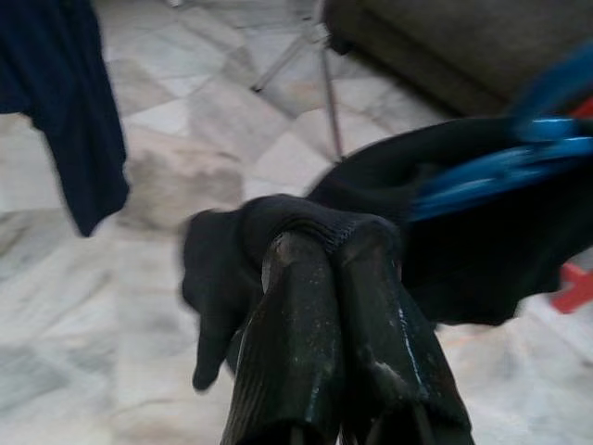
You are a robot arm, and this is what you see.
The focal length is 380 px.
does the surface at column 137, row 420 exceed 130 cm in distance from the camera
no
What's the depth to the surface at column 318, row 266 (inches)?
around 3 in
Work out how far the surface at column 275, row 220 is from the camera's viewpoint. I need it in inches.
around 4 in
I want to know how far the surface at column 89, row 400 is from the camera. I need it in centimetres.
around 68 cm
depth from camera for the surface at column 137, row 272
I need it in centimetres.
around 81 cm
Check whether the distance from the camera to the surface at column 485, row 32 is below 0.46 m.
no
